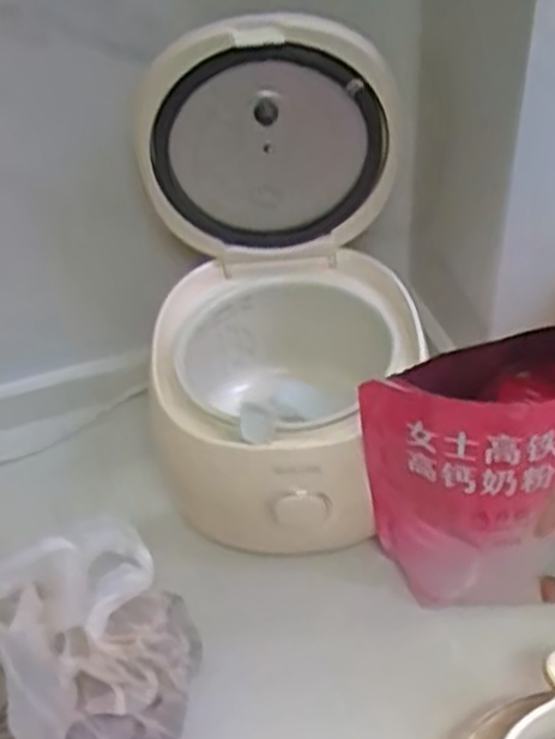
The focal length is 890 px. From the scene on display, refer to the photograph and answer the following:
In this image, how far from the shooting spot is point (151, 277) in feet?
2.69

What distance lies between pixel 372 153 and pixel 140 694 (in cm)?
43.7

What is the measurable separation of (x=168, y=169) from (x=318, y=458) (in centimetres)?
26.2

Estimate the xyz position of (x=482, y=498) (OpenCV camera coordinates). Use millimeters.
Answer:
(135, 86, 582)

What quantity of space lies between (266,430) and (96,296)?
286mm

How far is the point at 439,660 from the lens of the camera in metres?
0.66

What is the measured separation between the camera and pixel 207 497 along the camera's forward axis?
0.69m

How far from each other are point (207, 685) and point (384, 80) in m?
0.48

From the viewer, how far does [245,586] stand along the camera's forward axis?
0.70m

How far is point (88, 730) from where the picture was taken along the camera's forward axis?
0.56 m

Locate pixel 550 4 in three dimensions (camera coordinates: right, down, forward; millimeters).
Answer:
(183, -245, 606)

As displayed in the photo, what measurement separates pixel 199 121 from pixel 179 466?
26.3cm

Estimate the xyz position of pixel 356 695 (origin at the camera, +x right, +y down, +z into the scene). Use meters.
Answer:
(0.059, 0.243, 0.650)

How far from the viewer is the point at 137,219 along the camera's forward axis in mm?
768

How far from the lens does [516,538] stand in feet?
2.00

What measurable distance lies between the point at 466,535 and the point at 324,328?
0.861ft

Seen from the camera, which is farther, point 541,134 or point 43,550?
point 541,134

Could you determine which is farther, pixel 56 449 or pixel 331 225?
pixel 56 449

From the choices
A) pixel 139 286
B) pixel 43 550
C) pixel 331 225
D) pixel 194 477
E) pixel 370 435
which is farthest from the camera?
pixel 139 286

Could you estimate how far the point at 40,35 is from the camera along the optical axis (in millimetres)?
742

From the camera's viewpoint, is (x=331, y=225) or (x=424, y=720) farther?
(x=331, y=225)

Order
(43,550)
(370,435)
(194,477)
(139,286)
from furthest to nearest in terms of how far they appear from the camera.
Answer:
1. (139,286)
2. (194,477)
3. (370,435)
4. (43,550)

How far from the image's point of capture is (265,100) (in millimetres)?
663
